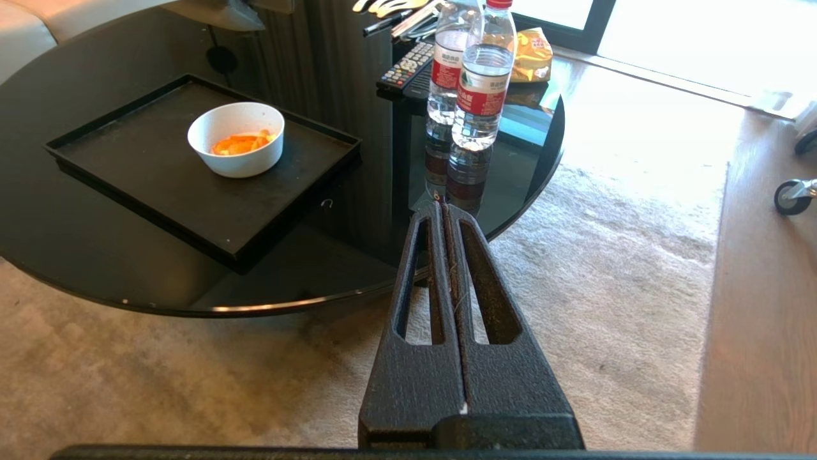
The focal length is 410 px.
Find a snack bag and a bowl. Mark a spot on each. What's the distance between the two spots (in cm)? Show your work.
Snack bag: pixel (534, 52), depth: about 70.6 cm
Bowl: pixel (242, 117), depth: about 57.3 cm
Difference in the image plane: about 47.7 cm
Depth difference = 70.6 - 57.3 = 13.3 cm
Straight-line distance = sqrt(difference in the image plane^2 + depth difference^2) = sqrt(47.7^2 + 13.3^2) = 49.5 cm
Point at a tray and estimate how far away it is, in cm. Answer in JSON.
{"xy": [126, 154], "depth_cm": 55.6}
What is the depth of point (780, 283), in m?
1.018
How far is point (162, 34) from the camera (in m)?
0.809
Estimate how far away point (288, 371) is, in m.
0.806
